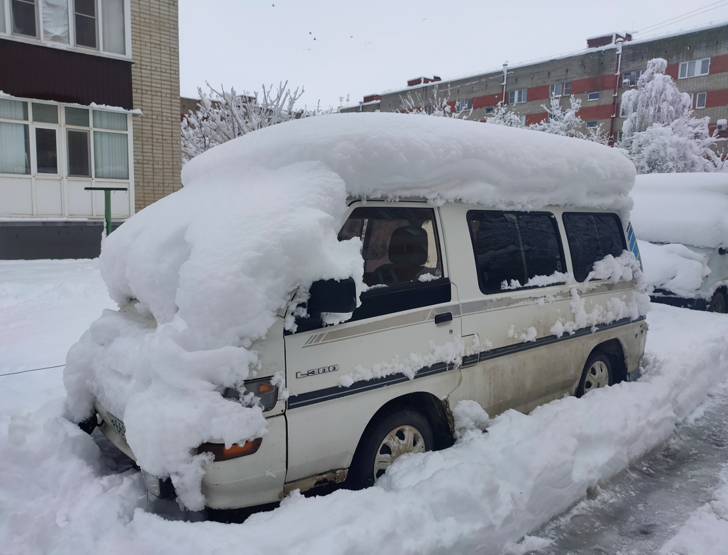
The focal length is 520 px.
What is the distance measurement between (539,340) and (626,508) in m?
1.27

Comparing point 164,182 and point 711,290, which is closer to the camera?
point 711,290

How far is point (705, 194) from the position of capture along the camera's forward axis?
878 centimetres

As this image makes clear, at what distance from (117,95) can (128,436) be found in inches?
519

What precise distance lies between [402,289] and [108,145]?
12890 mm

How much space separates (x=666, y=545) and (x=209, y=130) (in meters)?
16.6

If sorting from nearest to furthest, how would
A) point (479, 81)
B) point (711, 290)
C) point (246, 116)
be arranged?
point (711, 290)
point (246, 116)
point (479, 81)

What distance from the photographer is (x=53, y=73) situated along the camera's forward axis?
1245 cm

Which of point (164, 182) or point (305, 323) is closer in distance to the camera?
point (305, 323)

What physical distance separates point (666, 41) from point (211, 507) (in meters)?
45.4

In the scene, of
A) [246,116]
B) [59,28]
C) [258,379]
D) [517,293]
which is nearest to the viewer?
[258,379]

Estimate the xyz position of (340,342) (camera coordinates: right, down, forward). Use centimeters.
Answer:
(-13, 37, 291)

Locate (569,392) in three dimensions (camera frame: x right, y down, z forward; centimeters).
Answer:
(178, 99, 447)

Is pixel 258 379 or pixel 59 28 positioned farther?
pixel 59 28

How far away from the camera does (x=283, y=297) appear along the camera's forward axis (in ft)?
8.82

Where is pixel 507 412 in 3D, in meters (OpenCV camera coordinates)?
(1.05, 0.99, 3.79)

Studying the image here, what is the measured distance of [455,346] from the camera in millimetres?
3459

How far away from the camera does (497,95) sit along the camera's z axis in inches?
1831

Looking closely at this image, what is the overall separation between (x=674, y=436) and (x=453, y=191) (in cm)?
309

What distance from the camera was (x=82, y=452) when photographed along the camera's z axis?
3.26m

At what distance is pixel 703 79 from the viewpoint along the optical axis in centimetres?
3584

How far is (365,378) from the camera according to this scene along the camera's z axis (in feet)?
9.80

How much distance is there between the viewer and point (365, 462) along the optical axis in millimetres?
3047
